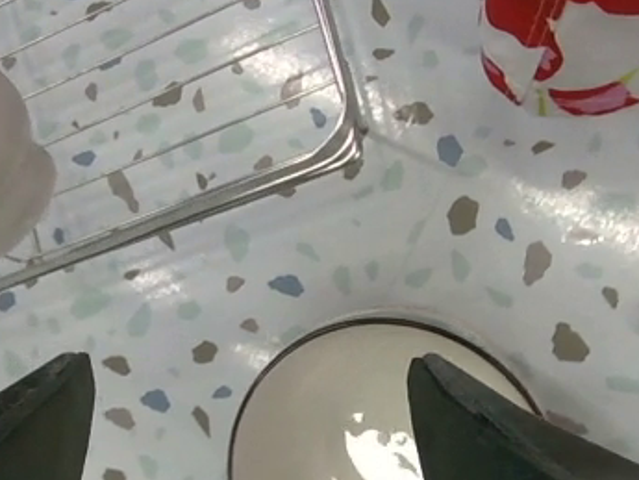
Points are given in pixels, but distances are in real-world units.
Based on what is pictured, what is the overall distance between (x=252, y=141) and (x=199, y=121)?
1.38 inches

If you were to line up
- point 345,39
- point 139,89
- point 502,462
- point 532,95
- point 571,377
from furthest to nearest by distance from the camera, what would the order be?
point 139,89, point 345,39, point 571,377, point 532,95, point 502,462

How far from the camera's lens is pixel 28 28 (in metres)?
0.445

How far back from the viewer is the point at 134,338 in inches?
16.22

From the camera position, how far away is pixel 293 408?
0.832 ft

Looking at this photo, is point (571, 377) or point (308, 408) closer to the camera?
point (308, 408)

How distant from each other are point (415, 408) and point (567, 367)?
0.221 metres

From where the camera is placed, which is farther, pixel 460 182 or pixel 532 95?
pixel 460 182

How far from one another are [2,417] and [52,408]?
17 mm

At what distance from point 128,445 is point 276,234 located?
0.151m

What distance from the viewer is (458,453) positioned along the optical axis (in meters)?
0.117

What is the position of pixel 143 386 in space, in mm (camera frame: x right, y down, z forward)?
(-101, 84, 409)

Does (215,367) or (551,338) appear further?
(215,367)

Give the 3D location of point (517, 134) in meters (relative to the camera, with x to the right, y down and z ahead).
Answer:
(0.093, -0.050, 0.359)

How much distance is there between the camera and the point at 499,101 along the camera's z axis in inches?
14.27

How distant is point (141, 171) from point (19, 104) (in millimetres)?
208

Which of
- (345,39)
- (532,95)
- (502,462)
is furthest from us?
(345,39)

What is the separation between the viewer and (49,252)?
0.419m

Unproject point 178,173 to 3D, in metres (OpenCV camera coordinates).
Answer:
(-0.080, -0.037, 0.410)

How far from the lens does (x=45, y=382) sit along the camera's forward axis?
0.392 ft

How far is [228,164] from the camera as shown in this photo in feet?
1.316

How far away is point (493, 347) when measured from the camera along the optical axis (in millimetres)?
356

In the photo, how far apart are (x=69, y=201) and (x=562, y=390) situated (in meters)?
0.291
